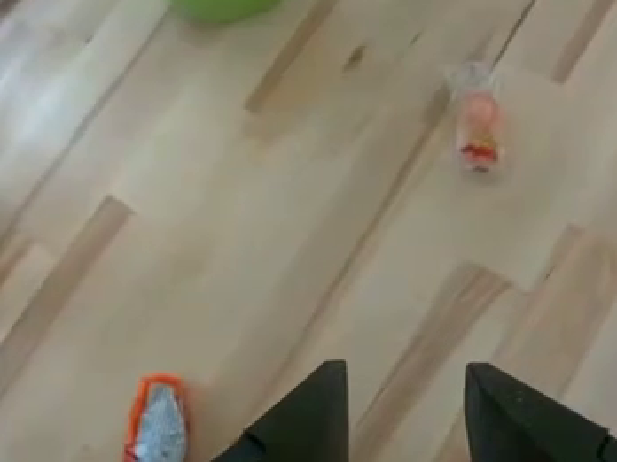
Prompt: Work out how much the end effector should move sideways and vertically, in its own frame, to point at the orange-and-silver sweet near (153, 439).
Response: Left 0.121 meters, down 0.129 meters.

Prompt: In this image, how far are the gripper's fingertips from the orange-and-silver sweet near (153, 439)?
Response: 0.243 meters.

